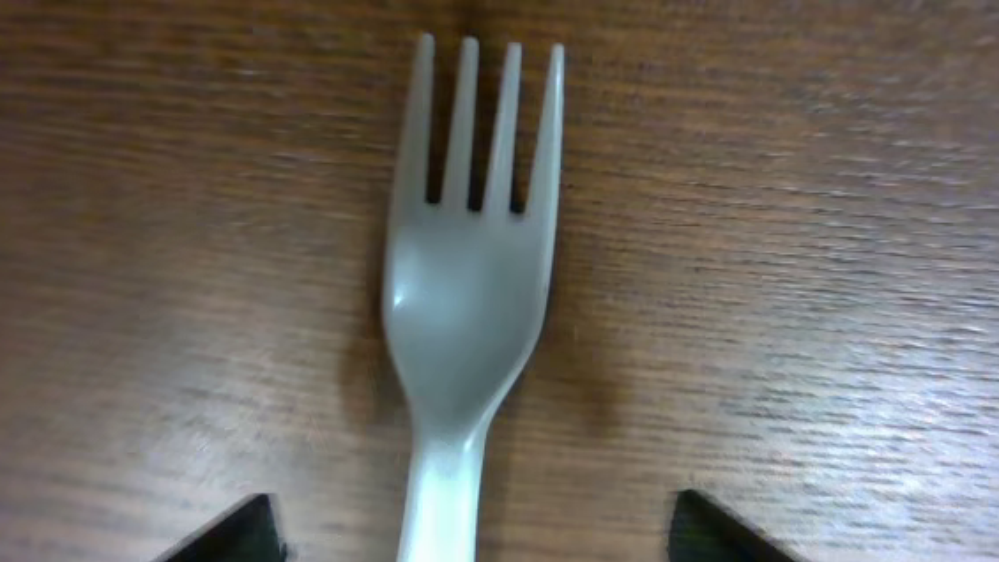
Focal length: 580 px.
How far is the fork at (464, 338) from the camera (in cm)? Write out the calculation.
Actual span ~ 2.3 cm
Edge pixels: (386, 332), (534, 345)
Apparent span = sqrt((534 - 386)**2 + (345 - 332)**2) = 149 px
Depth = focal length * actual span / apparent span = 580 * 2.3 / 149 = 9.0 cm
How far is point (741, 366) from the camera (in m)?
0.097
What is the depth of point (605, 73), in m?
0.079
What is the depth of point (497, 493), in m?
0.113
